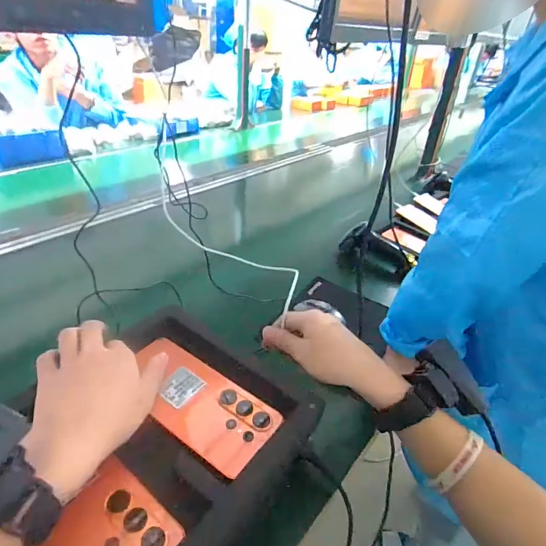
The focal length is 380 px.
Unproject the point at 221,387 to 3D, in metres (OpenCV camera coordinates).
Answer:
(-0.052, 0.115, 0.381)

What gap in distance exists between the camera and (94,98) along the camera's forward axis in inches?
61.54

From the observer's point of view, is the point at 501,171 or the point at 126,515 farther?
the point at 501,171

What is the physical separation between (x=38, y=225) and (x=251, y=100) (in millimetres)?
1385

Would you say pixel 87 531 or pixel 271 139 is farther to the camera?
pixel 271 139

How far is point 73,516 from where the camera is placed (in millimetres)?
279

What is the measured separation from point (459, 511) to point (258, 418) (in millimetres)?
196

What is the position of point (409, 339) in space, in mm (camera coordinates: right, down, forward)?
(202, 99, 566)

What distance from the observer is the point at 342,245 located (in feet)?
2.92

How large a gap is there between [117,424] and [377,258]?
679 mm

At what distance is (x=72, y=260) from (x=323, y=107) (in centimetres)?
174.0

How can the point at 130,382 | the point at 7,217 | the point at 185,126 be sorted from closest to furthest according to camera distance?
the point at 130,382
the point at 7,217
the point at 185,126

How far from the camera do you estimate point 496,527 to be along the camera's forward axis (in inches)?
12.59

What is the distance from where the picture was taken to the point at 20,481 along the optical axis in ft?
0.70

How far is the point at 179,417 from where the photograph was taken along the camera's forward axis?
35.3 centimetres

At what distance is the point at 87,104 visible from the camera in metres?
1.55

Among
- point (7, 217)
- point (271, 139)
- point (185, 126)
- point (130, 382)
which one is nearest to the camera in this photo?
point (130, 382)

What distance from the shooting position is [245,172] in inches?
51.40

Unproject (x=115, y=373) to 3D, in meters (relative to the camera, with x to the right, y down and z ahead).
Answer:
(-0.127, 0.081, 0.308)

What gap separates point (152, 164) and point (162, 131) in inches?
5.73

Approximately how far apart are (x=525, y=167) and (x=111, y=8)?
0.44 metres

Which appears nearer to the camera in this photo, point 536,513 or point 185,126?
point 536,513

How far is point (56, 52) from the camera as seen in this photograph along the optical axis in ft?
4.59
